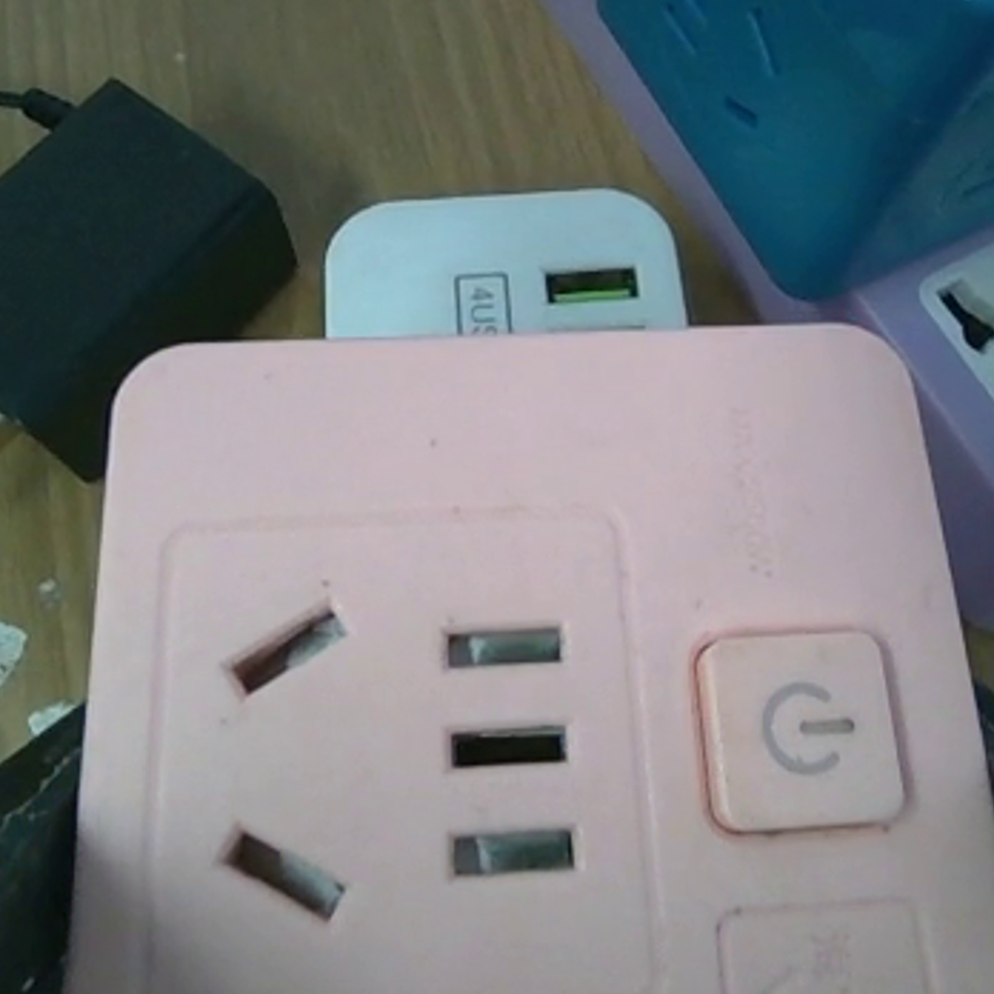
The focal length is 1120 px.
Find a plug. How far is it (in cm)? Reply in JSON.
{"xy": [904, 4], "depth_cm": 10.4}
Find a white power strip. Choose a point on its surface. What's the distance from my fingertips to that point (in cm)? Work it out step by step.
Where the fingertips would meet: pixel (541, 748), depth ≈ 9.6 cm
White power strip: pixel (572, 258), depth ≈ 15.3 cm
Forward = object depth - fingertip depth = 15.3 - 9.6 = 5.7 cm
Right of the fingertips ≈ 0.5 cm
Down from the fingertips ≈ -4.7 cm
Straight-line distance = sqrt(forward^2 + right^2 + down^2) = sqrt(5.7^2 + 0.5^2 + (-4.7)^2) = 7.4 cm
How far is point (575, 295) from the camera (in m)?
0.152
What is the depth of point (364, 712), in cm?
7.3
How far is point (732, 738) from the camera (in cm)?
7.2
